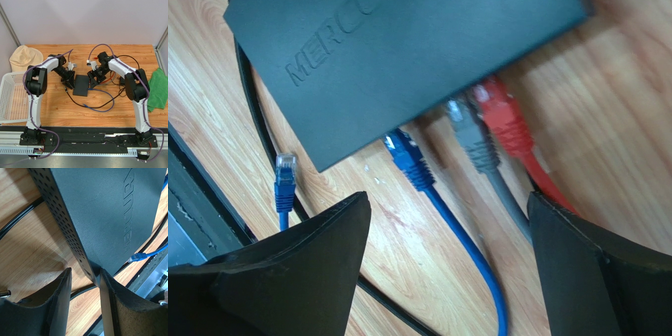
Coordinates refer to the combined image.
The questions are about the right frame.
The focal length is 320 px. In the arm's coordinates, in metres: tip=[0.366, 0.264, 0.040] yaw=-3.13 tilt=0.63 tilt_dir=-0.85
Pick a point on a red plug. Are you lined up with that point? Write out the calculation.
Red plug: pixel (502, 119)
Where the gripper would land if lowered straight down: (467, 179)
Gap right in the picture ≈ 0.024 m
Gap up in the picture ≈ 0.042 m
Picture right, in the arm's axes = (cos(yaw), sin(yaw)) = (cos(-3.13), sin(-3.13)) = (-1.000, -0.012)
Picture up, in the arm's axes = (-sin(yaw), cos(yaw)) = (0.012, -1.000)
Move = gap right × picture right + gap up × picture up = 0.024 × (-1.000, -0.012) + 0.042 × (0.012, -1.000) = (-0.023, -0.042) m
Target = tip + move = (0.366, 0.264) + (-0.023, -0.042) = (0.343, 0.222) m
Distance to move = √((-0.023)² + (-0.042)²) = 0.048 m
Lined up (within 0.02 m)? 0.048 ≥ 0.02, so no
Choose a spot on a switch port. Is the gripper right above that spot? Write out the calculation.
Switch port: pixel (395, 129)
Where the gripper would land if lowered straight down: (467, 179)
Gap right in the picture ≈ -0.030 m
Gap up in the picture ≈ 0.028 m
Picture right, in the arm's axes = (cos(yaw), sin(yaw)) = (cos(-3.13), sin(-3.13)) = (-1.000, -0.012)
Picture up, in the arm's axes = (-sin(yaw), cos(yaw)) = (0.012, -1.000)
Move = gap right × picture right + gap up × picture up = -0.030 × (-1.000, -0.012) + 0.028 × (0.012, -1.000) = (0.030, -0.028) m
Target = tip + move = (0.366, 0.264) + (0.030, -0.028) = (0.396, 0.236) m
Distance to move = √(0.030² + (-0.028)²) = 0.041 m
Lined up (within 0.02 m)? 0.041 ≥ 0.02, so no
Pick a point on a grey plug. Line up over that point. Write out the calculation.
Grey plug: pixel (470, 134)
Where the gripper would land if lowered straight down: (467, 179)
Gap right in the picture ≈ 0.008 m
Gap up in the picture ≈ 0.031 m
Picture right, in the arm's axes = (cos(yaw), sin(yaw)) = (cos(-3.13), sin(-3.13)) = (-1.000, -0.012)
Picture up, in the arm's axes = (-sin(yaw), cos(yaw)) = (0.012, -1.000)
Move = gap right × picture right + gap up × picture up = 0.008 × (-1.000, -0.012) + 0.031 × (0.012, -1.000) = (-0.008, -0.031) m
Target = tip + move = (0.366, 0.264) + (-0.008, -0.031) = (0.358, 0.233) m
Distance to move = √((-0.008)² + (-0.031)²) = 0.032 m
Lined up already (within 0.02 m)? 0.032 ≥ 0.02, so no
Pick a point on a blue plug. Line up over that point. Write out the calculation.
Blue plug: pixel (408, 156)
Where the gripper would land if lowered straight down: (467, 179)
Gap right in the picture ≈ -0.024 m
Gap up in the picture ≈ 0.015 m
Picture right, in the arm's axes = (cos(yaw), sin(yaw)) = (cos(-3.13), sin(-3.13)) = (-1.000, -0.012)
Picture up, in the arm's axes = (-sin(yaw), cos(yaw)) = (0.012, -1.000)
Move = gap right × picture right + gap up × picture up = -0.024 × (-1.000, -0.012) + 0.015 × (0.012, -1.000) = (0.024, -0.015) m
Target = tip + move = (0.366, 0.264) + (0.024, -0.015) = (0.390, 0.249) m
Distance to move = √(0.024² + (-0.015)²) = 0.028 m
Lined up already (within 0.02 m)? 0.028 ≥ 0.02, so no
